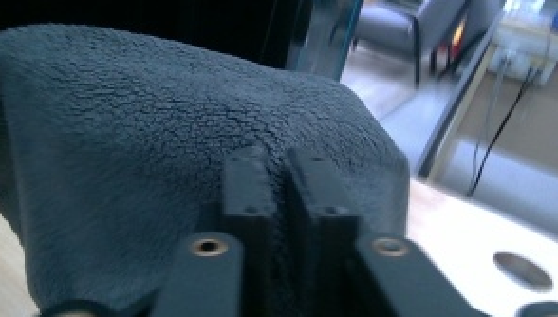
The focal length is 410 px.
Give me the range from the camera to the fleece at x=285, y=186. Answer: 0.09 metres
Checking: how far is the cloth at x=152, y=147 from my camera right now? Answer: 0.10 metres
what is distance of point x=454, y=16 to the camera Answer: 2.13 metres
dist point x=74, y=257 to the fleece at x=285, y=186? Answer: 0.06 metres
Is the separation between point x=555, y=160 and the camera under 0.7 metres? True or false? Answer: false
How far are point x=407, y=131 and the cloth at x=152, y=147 from each other? Answer: 2.34 metres
Tell me how far into the scene point x=403, y=107 sits, measured from the camera. Answer: 2.63 metres
